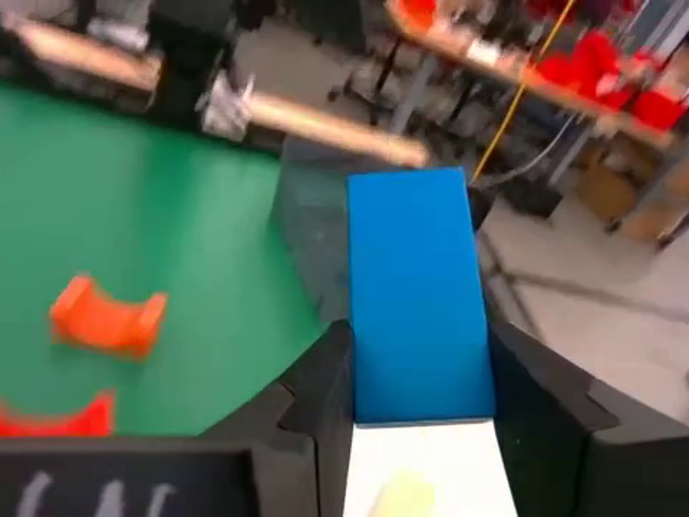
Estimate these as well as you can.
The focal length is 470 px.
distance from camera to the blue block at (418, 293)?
10.8 centimetres
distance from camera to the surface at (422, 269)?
11.0 centimetres
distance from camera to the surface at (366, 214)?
11.7 centimetres
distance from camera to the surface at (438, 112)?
346.9 centimetres
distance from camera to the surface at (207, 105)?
57.3 centimetres
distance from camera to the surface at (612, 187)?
340.5 centimetres
